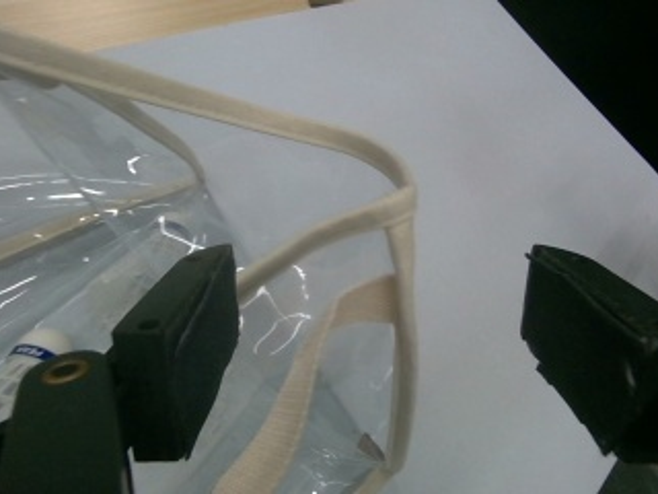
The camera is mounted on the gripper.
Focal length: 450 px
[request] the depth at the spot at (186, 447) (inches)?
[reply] It's about 2.8 inches away.
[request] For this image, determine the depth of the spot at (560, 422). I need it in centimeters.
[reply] That's 35.1 centimeters.
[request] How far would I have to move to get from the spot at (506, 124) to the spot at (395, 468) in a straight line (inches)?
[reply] Somewhere around 15.5 inches.
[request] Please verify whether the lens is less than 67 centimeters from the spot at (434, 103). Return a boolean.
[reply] true
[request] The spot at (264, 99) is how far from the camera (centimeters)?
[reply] The depth is 39.0 centimeters.
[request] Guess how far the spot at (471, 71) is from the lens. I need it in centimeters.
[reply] Somewhere near 51.3 centimeters.
